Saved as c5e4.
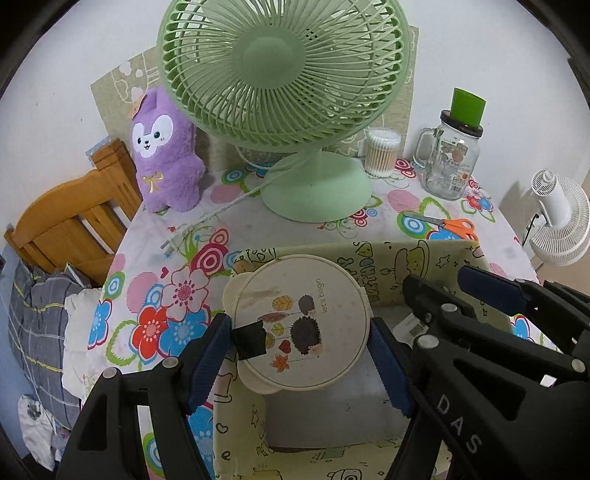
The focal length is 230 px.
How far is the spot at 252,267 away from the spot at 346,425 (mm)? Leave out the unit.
156
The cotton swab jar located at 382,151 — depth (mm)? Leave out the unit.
318
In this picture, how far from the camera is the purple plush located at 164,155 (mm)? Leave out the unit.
272
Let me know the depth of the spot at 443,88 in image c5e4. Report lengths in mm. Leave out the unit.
272
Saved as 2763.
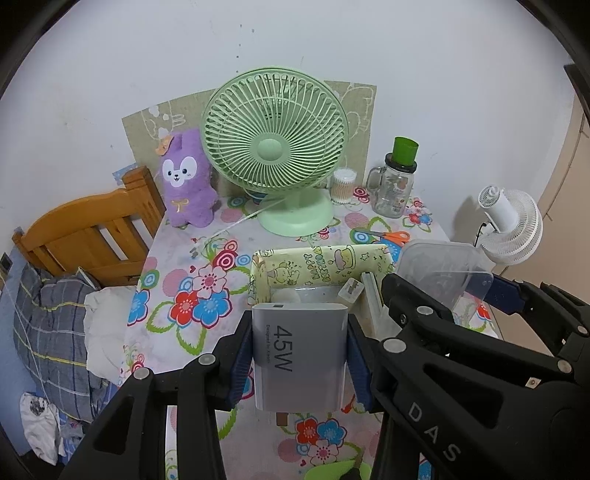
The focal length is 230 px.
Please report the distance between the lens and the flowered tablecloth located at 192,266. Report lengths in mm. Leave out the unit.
420
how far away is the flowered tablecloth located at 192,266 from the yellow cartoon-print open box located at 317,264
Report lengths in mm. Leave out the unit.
256
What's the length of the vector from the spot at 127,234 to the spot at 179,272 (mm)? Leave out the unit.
347
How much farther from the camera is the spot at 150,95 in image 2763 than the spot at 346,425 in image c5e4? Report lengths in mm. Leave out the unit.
166
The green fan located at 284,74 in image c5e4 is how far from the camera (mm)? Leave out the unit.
121
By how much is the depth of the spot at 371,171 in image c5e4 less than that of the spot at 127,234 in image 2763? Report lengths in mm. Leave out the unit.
202
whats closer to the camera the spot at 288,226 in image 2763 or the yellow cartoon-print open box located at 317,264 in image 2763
yellow cartoon-print open box located at 317,264 in image 2763
